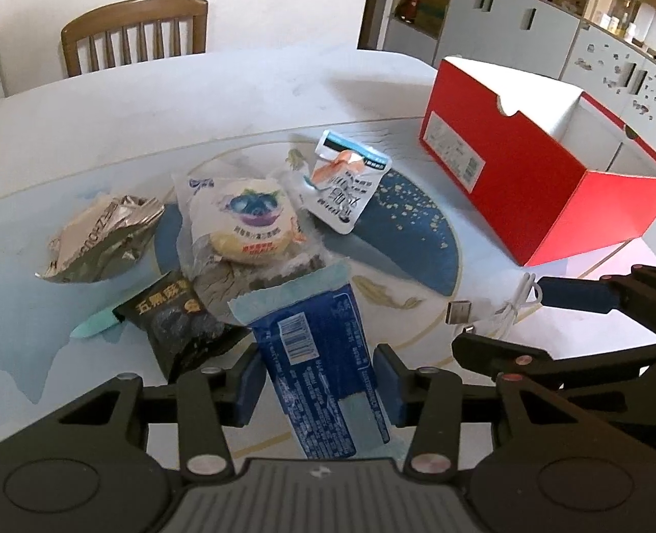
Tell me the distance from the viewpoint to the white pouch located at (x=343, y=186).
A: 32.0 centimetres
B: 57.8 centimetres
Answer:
A
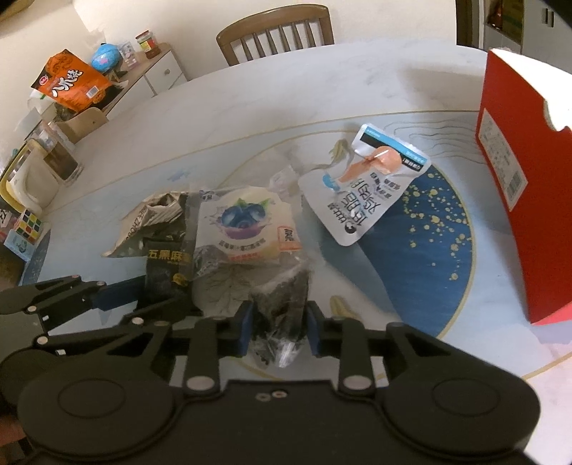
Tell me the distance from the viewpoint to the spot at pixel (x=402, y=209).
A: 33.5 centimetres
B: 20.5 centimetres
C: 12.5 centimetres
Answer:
B
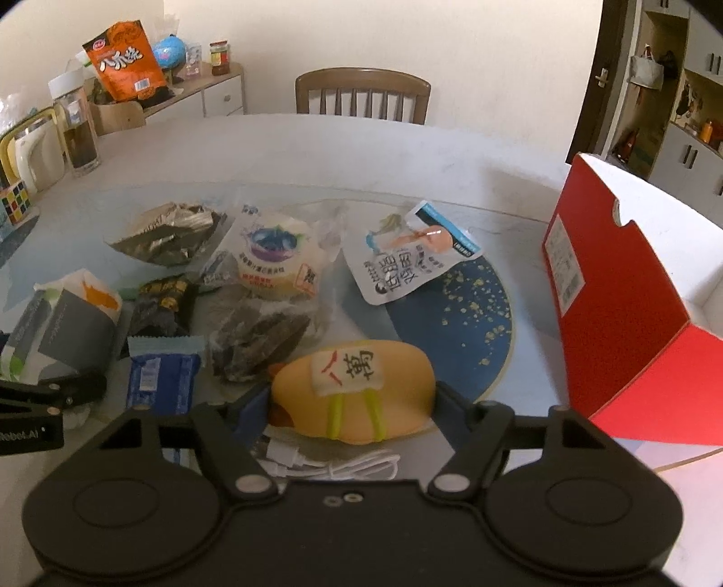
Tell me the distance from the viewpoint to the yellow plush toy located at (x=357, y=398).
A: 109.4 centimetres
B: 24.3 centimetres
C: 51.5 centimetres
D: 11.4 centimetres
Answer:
D
